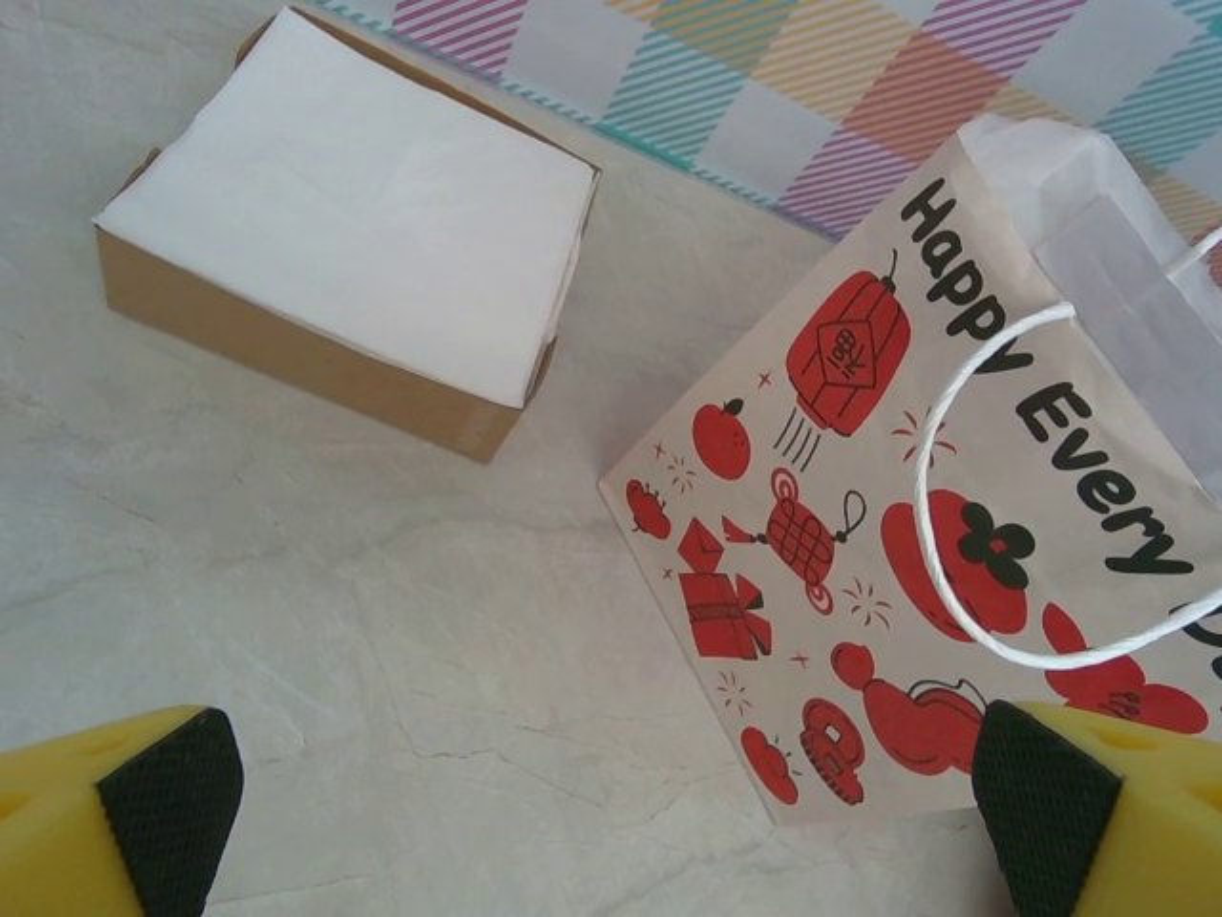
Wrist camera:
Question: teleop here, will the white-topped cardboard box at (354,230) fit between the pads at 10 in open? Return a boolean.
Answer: True

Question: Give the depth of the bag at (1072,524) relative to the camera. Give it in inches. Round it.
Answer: 9 in

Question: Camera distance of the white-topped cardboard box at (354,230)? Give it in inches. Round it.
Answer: 15 in

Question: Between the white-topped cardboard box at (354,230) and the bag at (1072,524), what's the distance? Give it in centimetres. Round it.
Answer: 34 cm

